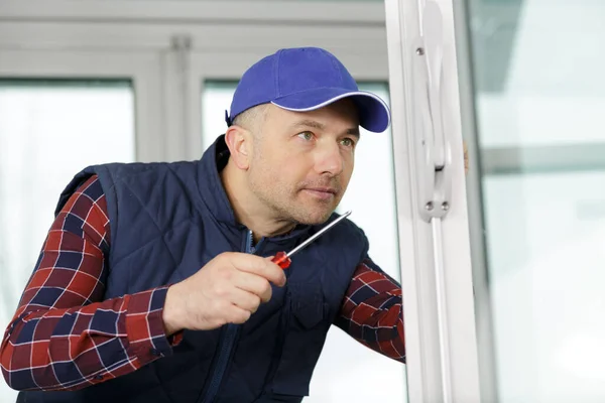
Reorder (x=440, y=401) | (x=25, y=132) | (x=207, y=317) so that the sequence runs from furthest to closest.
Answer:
(x=25, y=132)
(x=207, y=317)
(x=440, y=401)

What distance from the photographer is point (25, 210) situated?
2693 mm

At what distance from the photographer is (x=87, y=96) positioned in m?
2.79

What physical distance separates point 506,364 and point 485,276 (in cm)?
10

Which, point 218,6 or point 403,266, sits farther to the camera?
point 218,6

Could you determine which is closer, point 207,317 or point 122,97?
point 207,317

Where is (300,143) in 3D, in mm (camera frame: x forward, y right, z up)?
(1467, -3, 99)

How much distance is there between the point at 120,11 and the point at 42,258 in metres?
1.58

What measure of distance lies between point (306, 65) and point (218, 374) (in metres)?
0.57

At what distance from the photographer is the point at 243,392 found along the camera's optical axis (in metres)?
1.58

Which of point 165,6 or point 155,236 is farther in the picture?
point 165,6

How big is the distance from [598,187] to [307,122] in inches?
25.2

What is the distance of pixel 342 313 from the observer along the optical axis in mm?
1740

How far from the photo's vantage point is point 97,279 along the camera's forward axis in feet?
4.71

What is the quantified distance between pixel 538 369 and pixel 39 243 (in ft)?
6.72

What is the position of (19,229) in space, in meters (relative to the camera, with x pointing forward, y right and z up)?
(2.68, -0.88, -0.09)

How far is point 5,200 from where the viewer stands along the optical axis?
269 centimetres

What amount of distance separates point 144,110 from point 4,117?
439 millimetres

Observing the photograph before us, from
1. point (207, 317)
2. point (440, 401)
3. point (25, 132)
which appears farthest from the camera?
point (25, 132)

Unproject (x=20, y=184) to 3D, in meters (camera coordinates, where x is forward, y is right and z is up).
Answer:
(2.71, -0.89, 0.05)

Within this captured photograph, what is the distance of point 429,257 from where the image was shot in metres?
0.98

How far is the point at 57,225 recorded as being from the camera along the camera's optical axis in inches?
56.3

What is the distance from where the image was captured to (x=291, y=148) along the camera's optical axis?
1470mm
